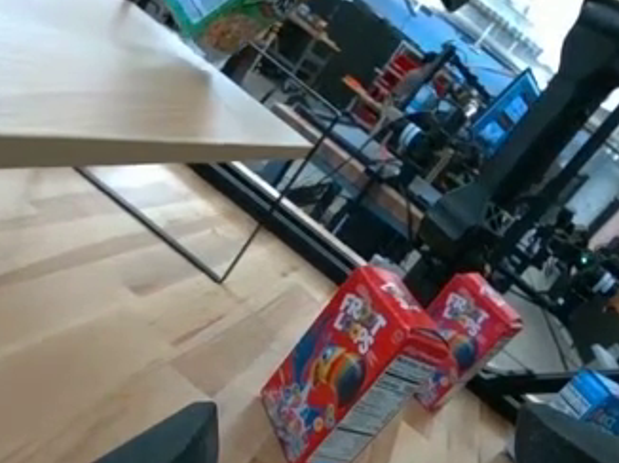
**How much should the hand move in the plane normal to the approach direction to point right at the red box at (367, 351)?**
right 0.018 m, then down 0.087 m

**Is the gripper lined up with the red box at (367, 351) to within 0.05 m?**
no

